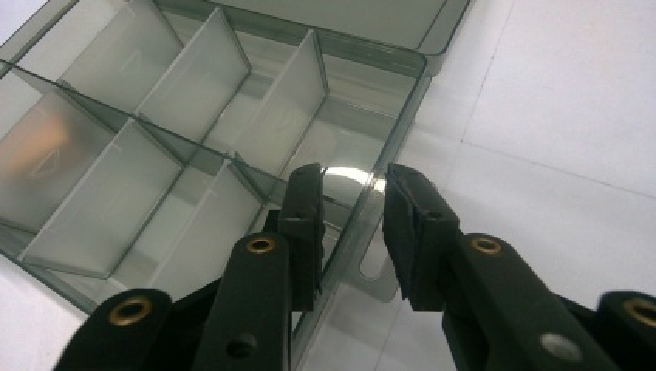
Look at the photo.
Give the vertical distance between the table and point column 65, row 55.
0.020 meters.
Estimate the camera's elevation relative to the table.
0.140 meters.
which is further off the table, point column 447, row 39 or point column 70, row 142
Point column 70, row 142.
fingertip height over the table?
0.034 meters.
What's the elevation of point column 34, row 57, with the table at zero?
0.029 meters.
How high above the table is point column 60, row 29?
0.028 meters.
